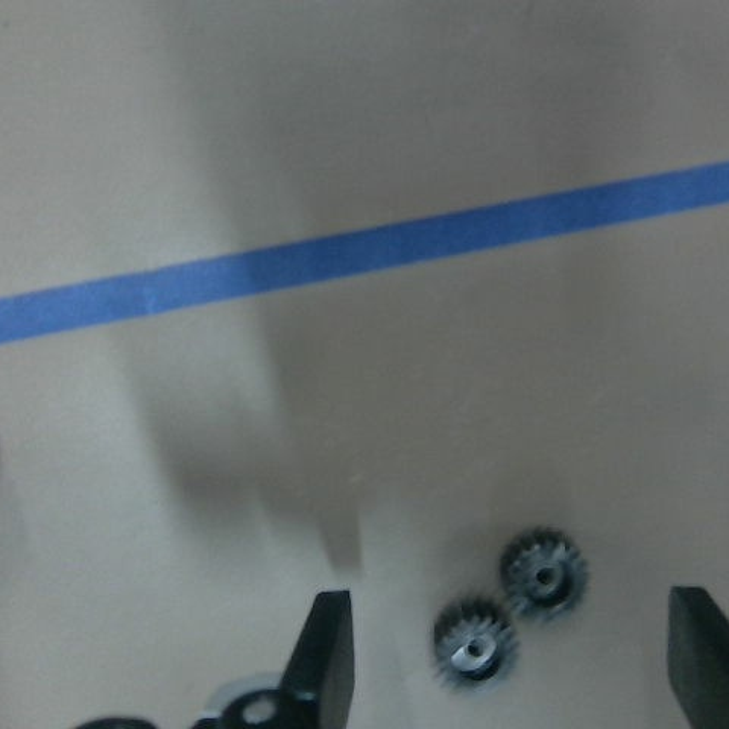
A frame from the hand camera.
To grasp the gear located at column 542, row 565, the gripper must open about 0.02 metres.
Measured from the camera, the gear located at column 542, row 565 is 0.18 metres away.
